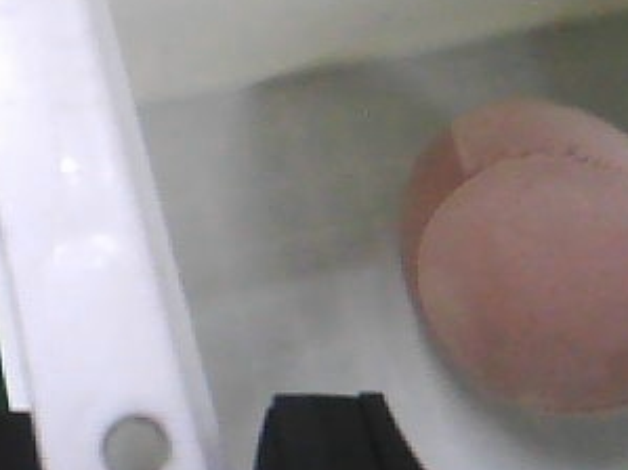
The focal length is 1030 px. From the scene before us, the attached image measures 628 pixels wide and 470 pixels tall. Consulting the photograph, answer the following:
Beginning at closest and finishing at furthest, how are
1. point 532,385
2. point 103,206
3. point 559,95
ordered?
1. point 103,206
2. point 532,385
3. point 559,95

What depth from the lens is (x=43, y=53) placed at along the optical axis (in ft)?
0.31

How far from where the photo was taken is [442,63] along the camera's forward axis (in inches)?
14.03

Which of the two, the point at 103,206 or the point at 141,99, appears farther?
the point at 141,99

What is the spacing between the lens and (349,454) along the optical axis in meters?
0.10

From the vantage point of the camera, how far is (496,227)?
0.957ft

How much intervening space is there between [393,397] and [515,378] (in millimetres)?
40

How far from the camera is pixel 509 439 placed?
31.9cm

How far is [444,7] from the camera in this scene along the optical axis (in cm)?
32.3

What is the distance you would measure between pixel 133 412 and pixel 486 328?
0.21m

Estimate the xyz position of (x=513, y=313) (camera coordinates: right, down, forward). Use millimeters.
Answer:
(52, 21, 289)

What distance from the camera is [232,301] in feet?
1.05

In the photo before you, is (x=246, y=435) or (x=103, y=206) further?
(x=246, y=435)

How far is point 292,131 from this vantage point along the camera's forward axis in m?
0.34

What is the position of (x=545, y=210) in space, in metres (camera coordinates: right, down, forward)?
(0.061, -0.007, 0.290)

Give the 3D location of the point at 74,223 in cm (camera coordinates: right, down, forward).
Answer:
(-2.1, -0.1, 9.0)

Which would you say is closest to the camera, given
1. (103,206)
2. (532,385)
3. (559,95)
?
(103,206)

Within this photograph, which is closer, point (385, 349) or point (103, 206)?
point (103, 206)

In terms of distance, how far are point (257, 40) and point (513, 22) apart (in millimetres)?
96

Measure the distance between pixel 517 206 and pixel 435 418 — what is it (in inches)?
2.77

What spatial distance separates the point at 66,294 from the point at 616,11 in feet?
1.06

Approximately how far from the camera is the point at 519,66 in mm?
361

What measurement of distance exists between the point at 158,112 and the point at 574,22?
14.6 cm
